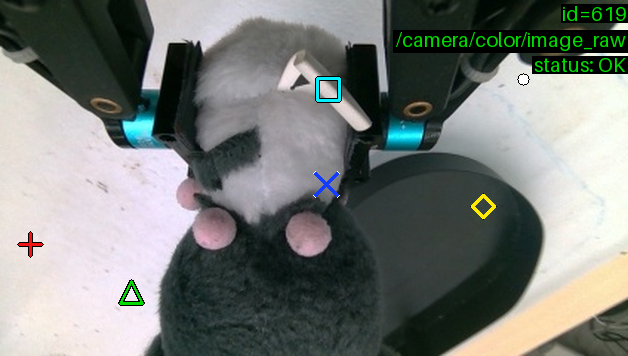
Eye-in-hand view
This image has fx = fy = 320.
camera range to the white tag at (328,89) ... 7.1cm
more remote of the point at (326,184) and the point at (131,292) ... the point at (131,292)
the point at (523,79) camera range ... 19.5cm
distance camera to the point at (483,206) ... 23.5cm
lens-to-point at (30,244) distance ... 25.9cm
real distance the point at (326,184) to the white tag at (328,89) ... 2.1cm
